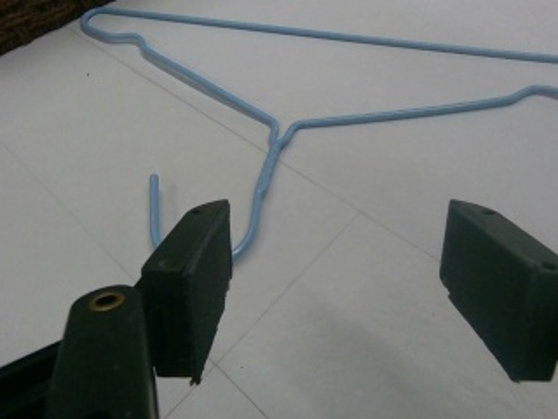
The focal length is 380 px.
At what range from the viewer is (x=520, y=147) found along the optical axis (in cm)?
19.3

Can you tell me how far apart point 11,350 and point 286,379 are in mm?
112

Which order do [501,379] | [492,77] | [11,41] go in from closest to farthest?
[501,379] → [492,77] → [11,41]

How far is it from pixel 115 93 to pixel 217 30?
0.090 meters

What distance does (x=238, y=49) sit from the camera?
269 mm

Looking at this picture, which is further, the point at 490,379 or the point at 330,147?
the point at 330,147

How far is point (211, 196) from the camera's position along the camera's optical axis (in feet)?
0.638

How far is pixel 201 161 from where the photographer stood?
20.9 cm

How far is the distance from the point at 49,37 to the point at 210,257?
304 mm

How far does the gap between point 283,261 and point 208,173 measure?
6.7cm

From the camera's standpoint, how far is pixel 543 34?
0.815 ft

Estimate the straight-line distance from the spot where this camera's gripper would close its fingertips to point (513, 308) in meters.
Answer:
0.052

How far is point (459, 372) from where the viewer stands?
0.441 ft

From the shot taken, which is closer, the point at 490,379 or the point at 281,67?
the point at 490,379

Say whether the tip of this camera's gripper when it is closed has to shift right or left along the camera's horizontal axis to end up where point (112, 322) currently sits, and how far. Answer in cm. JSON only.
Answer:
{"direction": "left", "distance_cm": 4.3}

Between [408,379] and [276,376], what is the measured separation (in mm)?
49

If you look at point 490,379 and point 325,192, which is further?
point 325,192

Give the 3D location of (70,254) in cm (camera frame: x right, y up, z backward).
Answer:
(-9.7, -2.1, -18.2)

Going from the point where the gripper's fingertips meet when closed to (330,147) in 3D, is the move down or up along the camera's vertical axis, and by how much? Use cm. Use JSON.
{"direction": "up", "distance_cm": 4.0}

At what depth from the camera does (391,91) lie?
228 mm

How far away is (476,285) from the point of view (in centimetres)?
8.3

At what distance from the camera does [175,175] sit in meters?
0.206

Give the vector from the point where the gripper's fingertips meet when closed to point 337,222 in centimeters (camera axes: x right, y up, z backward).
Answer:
(1.2, 0.0, -6.6)

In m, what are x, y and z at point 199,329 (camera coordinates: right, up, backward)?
(-0.015, -0.023, -0.075)

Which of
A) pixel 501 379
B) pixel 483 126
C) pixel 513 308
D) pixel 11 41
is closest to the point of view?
pixel 513 308

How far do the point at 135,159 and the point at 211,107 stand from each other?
0.056 m

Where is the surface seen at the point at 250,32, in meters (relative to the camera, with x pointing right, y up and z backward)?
(-0.021, 0.131, -0.281)
